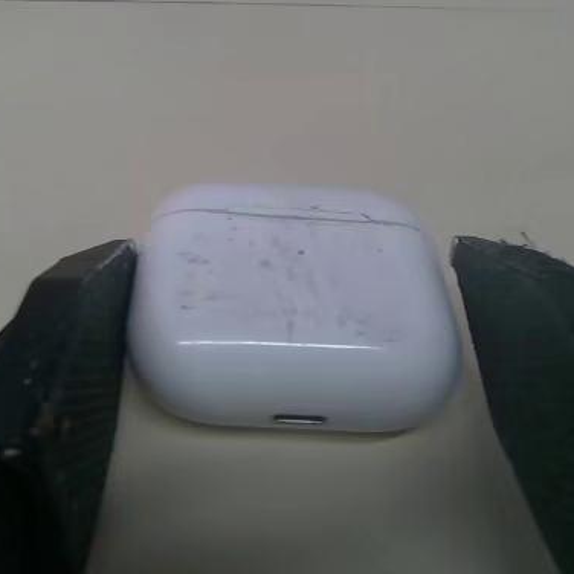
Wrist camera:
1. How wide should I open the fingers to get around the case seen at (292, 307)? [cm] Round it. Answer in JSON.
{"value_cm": 5}
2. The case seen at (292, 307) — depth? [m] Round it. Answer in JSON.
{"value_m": 0.09}
